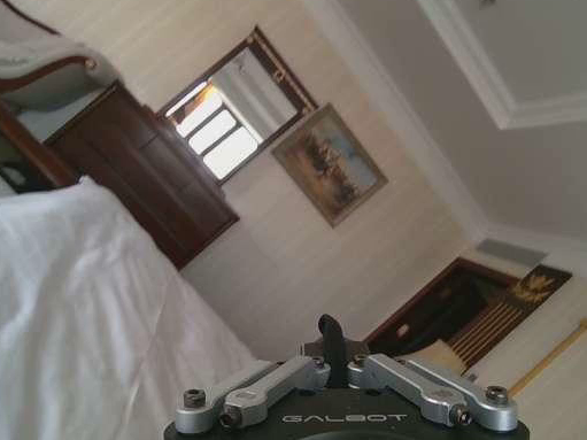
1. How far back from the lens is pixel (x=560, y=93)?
Approx. 241.9 centimeters
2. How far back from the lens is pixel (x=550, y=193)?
Approx. 289.2 centimeters
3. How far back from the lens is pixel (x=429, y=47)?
Approx. 291.0 centimeters
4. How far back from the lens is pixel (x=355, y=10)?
Approx. 333.2 centimeters
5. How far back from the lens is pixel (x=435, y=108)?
Approx. 337.1 centimeters
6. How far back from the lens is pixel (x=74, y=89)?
Approx. 290.6 centimeters
